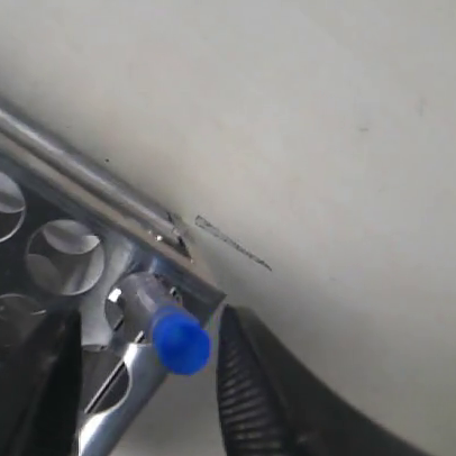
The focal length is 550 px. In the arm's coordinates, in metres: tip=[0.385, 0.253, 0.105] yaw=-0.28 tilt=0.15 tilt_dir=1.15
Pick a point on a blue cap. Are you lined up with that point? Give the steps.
Blue cap: pixel (183, 342)
Going straight down, the gripper lands at: (150, 330)
Gap right in the picture ≈ 0.007 m
Gap up in the picture ≈ 0.001 m
Picture right, in the arm's axes = (cos(yaw), sin(yaw)) = (cos(-0.28), sin(-0.28)) = (0.961, -0.276)
Picture up, in the arm's axes = (-sin(yaw), cos(yaw)) = (0.276, 0.961)
Move = gap right · picture right + gap up · picture up = 0.007 · (0.961, -0.276) + 0.001 · (0.276, 0.961) = (0.007, -0.001) m
Goal = tip + move = (0.385, 0.253) + (0.007, -0.001) = (0.392, 0.252) m
Distance to move = √(0.007² + (-0.001)²) = 0.007 m
Lined up (within 0.02 m)? 0.007 < 0.02, so yes
